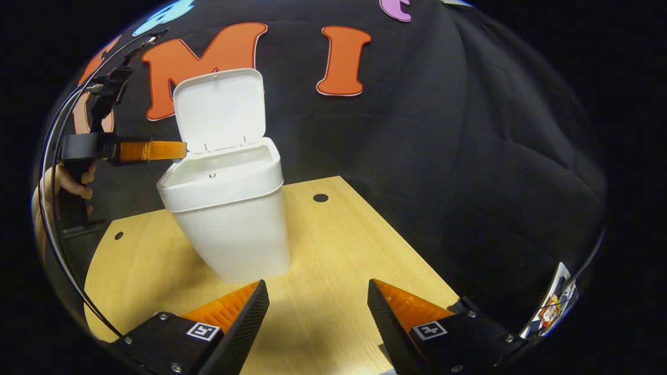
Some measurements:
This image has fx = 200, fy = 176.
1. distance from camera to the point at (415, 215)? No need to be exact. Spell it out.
seventy-eight centimetres
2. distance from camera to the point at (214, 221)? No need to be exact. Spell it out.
twenty-four centimetres
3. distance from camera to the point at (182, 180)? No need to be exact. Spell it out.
twenty-eight centimetres
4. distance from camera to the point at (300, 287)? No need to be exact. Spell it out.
thirty-four centimetres
